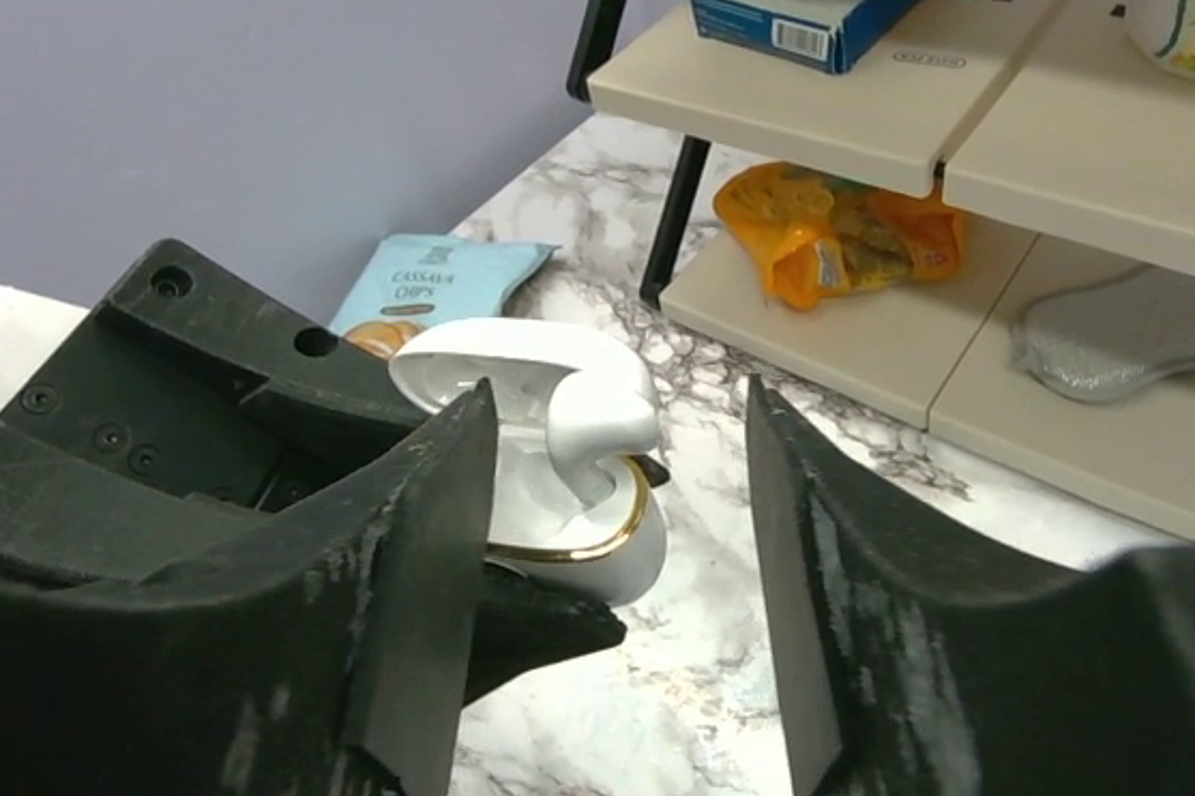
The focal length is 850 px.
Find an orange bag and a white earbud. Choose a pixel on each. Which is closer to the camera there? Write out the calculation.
Orange bag: pixel (822, 237), depth ≈ 58.6 cm
White earbud: pixel (597, 415), depth ≈ 13.4 cm
Comparison: 13.4 < 58.6
Closer: white earbud
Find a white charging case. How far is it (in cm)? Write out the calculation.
Pixel: (584, 531)
Edges: (490, 318), (639, 598)
Span in the image = √((639 − 490)² + (598 − 318)²) = 317 px
Physical span ≈ 5.7 cm
Distance from the camera = focal length × physical span ÷ span in the image = 850 × 5.7 ÷ 317 = 15.3 cm
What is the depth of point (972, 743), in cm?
5.2
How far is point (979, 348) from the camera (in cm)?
57.7
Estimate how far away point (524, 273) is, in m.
0.731
